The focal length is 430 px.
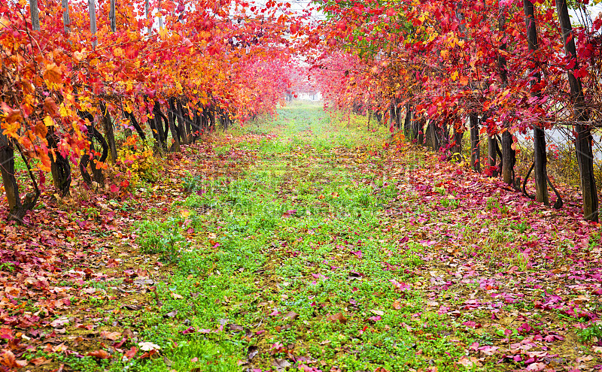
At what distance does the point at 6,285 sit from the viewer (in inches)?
177

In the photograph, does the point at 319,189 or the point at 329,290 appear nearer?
the point at 329,290

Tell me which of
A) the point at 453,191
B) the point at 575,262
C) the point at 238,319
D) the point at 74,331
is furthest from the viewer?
the point at 453,191

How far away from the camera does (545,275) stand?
554 centimetres

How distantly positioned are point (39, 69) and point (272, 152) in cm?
1309

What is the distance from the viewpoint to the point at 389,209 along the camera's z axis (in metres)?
9.10

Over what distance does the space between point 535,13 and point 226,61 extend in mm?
7397

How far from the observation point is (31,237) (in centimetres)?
605

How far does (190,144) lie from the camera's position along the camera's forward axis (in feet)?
57.7

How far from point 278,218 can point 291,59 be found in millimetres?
21576

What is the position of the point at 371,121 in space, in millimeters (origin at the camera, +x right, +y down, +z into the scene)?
(5046, -4642, 30875)

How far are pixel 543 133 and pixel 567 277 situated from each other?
3584mm

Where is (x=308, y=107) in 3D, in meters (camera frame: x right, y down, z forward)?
(1.10, -12.09, 66.50)

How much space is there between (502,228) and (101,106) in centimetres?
838

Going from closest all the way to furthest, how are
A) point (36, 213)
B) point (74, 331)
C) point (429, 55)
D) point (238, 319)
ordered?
point (74, 331) < point (238, 319) < point (36, 213) < point (429, 55)

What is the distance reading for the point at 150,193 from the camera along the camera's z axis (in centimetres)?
972

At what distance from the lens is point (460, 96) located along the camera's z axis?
7.95 m

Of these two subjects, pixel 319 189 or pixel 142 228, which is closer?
pixel 142 228

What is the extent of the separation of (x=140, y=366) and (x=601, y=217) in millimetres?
7533

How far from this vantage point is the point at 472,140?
11.8 meters

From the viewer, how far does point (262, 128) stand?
28297 mm

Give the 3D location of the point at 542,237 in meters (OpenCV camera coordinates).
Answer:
(3.75, 0.81, 6.68)
